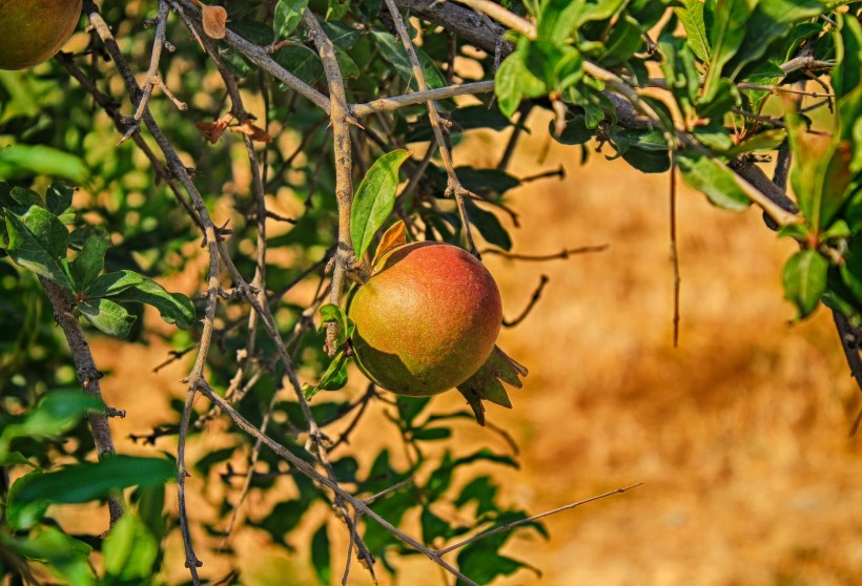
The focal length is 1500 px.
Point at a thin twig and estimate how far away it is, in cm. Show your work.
Position in the image: (341, 161)
Edge pixels: (306, 9), (334, 353)
Apparent size = √((334 - 306)² + (353 - 9)²) = 345 px
True size ≈ 16.2 cm
Distance from the camera = focal length · true size / apparent size = 1500 · 16.2 / 345 = 70.4 cm
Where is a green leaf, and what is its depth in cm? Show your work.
Position in the image: (86, 483)
Edge pixels: (6, 502), (172, 462)
Apparent size = √((172 - 6)² + (502 - 462)²) = 171 px
True size ≈ 6.9 cm
Distance from the camera = focal length · true size / apparent size = 1500 · 6.9 / 171 = 60.5 cm
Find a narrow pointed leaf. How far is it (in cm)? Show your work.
Position in the image: (375, 200)
Edge pixels: (353, 251), (395, 150)
Apparent size = √((395 - 353)² + (251 - 150)²) = 109 px
True size ≈ 5.2 cm
Distance from the camera = focal length · true size / apparent size = 1500 · 5.2 / 109 = 71.6 cm
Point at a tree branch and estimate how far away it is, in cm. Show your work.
Position in the image: (83, 377)
Edge pixels: (58, 285), (121, 516)
Apparent size = √((121 - 58)² + (516 - 285)²) = 239 px
True size ≈ 12.1 cm
Distance from the camera = focal length · true size / apparent size = 1500 · 12.1 / 239 = 75.9 cm
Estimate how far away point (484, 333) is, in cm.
71.8
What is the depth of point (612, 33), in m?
0.649
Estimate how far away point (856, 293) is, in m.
0.623
